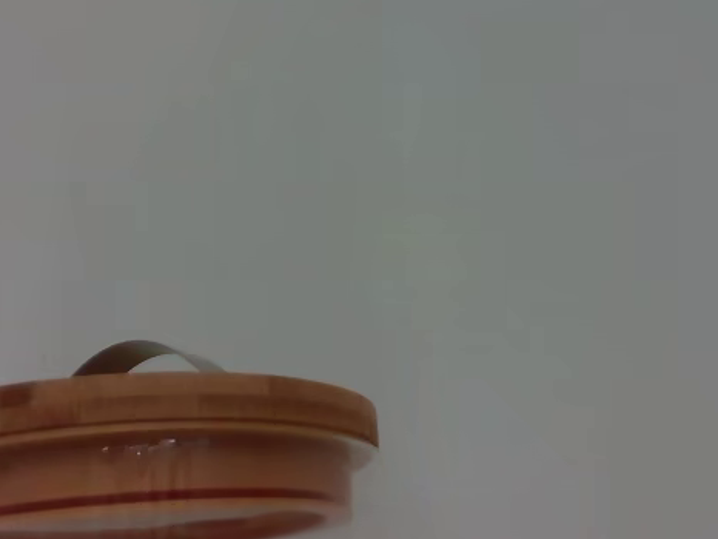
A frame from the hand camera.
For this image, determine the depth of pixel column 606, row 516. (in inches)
15.1
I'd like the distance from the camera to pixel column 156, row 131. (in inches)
19.2
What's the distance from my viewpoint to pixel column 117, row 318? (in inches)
18.6
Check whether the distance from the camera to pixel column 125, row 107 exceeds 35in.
No.
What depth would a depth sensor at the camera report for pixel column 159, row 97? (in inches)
19.4
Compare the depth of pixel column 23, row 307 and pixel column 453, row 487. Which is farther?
pixel column 23, row 307
